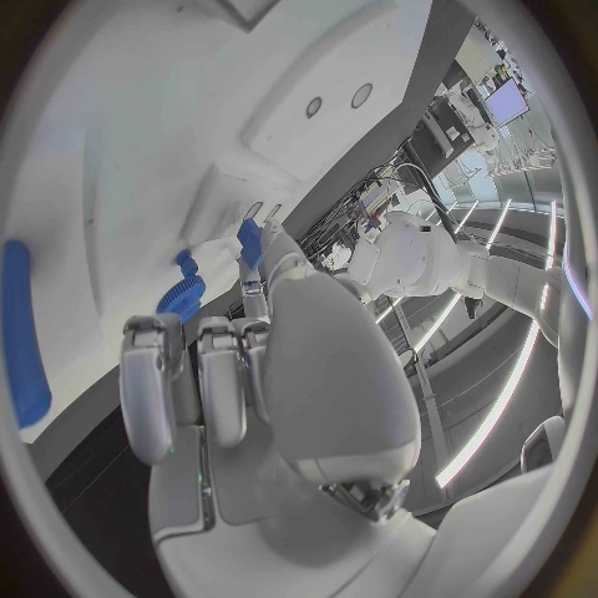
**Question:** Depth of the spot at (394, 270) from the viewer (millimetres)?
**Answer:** 205 millimetres.

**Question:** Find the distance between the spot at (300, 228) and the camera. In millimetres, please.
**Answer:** 418 millimetres.

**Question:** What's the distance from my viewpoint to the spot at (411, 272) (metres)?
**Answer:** 0.197 metres.

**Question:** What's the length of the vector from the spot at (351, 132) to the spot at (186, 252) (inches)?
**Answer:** 7.4 inches.

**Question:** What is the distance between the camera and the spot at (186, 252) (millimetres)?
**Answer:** 120 millimetres.

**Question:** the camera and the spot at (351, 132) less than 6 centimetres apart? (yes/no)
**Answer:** No.

